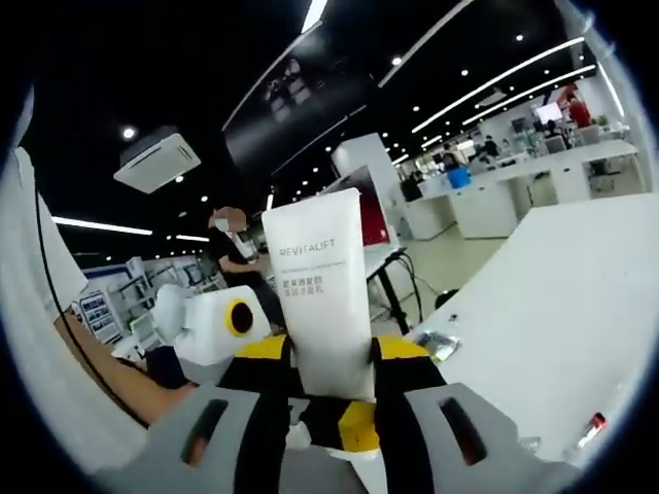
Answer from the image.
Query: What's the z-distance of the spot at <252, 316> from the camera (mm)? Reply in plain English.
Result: Measured from the camera, the spot at <252, 316> is 153mm away.
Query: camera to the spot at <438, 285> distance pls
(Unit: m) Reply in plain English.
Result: The camera is separated from the spot at <438, 285> by 2.048m.
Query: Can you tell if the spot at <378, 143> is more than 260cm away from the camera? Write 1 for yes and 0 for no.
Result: 1
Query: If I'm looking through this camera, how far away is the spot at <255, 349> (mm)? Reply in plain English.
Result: The z-distance from the camera to the spot at <255, 349> is 91mm.
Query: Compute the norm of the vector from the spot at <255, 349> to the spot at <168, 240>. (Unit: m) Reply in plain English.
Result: The real-world distance between the spot at <255, 349> and the spot at <168, 240> is approximately 6.086m.
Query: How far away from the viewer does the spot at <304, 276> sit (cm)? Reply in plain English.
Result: The distance between the lens and the spot at <304, 276> is 10.0cm.
